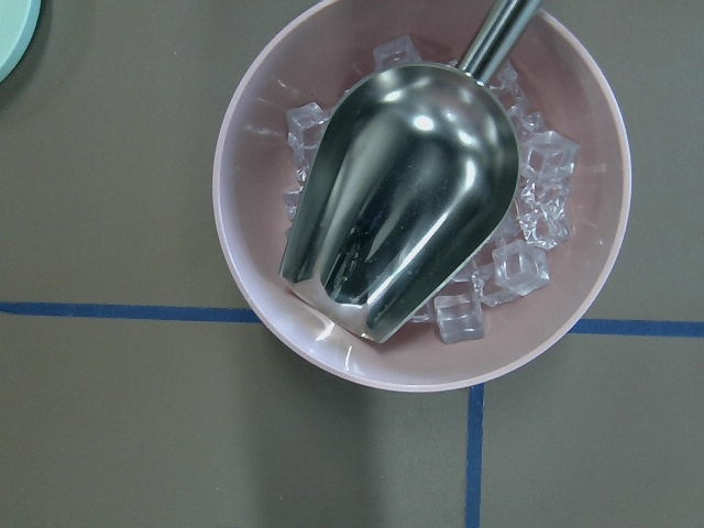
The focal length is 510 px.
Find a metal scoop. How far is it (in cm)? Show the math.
Location: (411, 184)
Endpoints: (329, 123), (514, 192)
Span in the image = √((514 - 329)² + (192 - 123)²) = 197 px
Real span ≈ 9.5 cm
Distance = focal length · real span / span in the image = 510 · 9.5 / 197 = 24.6 cm
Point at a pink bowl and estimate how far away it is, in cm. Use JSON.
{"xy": [319, 55], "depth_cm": 27.9}
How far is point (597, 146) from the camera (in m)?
0.256
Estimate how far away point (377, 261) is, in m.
0.271
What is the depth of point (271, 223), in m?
0.300
